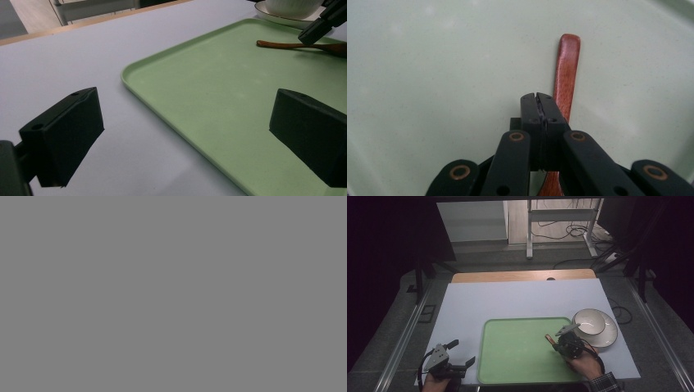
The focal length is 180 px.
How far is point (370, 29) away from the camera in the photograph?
159 millimetres

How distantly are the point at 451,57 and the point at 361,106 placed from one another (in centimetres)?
8.0

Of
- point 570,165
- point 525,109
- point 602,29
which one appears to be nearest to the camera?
point 570,165

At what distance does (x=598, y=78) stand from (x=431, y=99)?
0.129 meters

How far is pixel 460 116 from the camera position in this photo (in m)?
0.133

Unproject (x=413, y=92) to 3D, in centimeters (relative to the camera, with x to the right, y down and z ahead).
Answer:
(-8.4, -0.4, 14.0)

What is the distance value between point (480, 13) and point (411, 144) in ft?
0.398

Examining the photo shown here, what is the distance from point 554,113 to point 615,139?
6.6 centimetres

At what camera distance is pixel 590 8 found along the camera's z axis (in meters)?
0.152

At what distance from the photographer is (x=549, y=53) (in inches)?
5.61

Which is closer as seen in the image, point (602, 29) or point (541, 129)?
point (541, 129)

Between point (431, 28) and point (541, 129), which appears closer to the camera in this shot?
point (541, 129)

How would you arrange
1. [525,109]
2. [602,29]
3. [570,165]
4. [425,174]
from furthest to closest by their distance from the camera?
[602,29]
[425,174]
[525,109]
[570,165]

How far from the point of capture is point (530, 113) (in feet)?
0.276

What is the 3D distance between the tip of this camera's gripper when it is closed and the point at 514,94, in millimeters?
28

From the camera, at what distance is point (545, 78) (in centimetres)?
13.7

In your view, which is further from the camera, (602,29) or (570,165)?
(602,29)

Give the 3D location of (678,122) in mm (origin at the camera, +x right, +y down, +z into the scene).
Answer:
(110, 17, 122)

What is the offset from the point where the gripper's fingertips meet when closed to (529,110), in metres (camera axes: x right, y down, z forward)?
(-0.004, 0.000, -0.025)

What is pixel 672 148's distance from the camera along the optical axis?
0.118 metres

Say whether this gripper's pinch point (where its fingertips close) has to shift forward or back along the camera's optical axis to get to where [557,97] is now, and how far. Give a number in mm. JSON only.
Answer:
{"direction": "forward", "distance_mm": 18}

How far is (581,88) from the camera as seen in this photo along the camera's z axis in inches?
5.24

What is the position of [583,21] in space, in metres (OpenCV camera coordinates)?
(0.053, -0.064, 0.149)

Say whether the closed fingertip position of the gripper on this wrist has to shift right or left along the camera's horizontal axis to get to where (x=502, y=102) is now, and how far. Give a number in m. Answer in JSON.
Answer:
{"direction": "left", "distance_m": 0.022}

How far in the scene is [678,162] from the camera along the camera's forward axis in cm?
11.4

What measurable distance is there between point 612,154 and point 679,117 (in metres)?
0.055

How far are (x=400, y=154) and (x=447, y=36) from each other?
10.0 centimetres
